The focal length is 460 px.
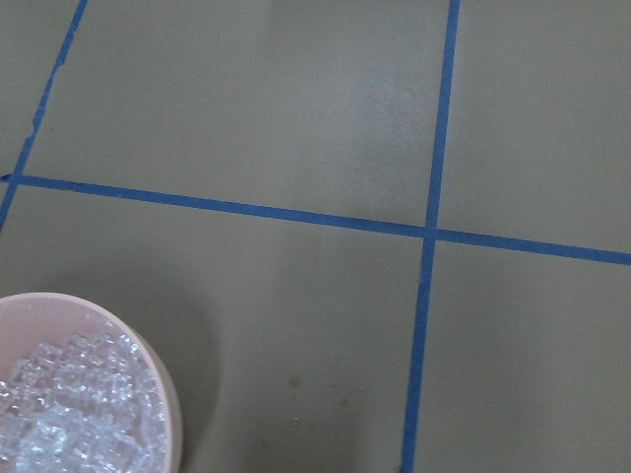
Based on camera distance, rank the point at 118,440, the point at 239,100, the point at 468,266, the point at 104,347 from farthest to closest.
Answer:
1. the point at 239,100
2. the point at 468,266
3. the point at 104,347
4. the point at 118,440

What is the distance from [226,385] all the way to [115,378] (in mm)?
85

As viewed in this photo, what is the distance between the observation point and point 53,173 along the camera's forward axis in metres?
0.449

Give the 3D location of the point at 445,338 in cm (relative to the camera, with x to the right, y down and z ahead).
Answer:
(10.6, 8.5, 37.5)

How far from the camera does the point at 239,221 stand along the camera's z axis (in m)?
0.419

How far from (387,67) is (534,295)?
255mm

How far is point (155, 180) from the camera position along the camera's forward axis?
438 mm

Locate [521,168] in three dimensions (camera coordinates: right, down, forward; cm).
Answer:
(18.5, -6.0, 41.2)

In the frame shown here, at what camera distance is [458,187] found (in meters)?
0.411

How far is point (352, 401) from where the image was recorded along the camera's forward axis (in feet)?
1.202

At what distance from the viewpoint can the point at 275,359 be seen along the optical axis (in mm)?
381

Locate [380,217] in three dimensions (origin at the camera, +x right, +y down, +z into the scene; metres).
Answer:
(0.057, -0.016, 0.409)

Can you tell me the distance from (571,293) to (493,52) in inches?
9.53

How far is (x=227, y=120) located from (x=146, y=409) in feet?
0.886

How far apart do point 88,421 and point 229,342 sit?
0.117m

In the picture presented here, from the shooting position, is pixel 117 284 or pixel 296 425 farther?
pixel 117 284

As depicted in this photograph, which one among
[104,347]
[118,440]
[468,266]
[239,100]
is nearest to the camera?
[118,440]

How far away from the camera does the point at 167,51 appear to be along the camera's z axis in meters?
0.480

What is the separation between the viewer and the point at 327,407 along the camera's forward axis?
0.367m

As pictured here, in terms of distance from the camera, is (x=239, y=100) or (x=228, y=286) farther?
(x=239, y=100)

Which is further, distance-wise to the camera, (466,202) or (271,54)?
(271,54)

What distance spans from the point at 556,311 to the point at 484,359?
2.84 inches

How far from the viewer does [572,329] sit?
14.54 inches
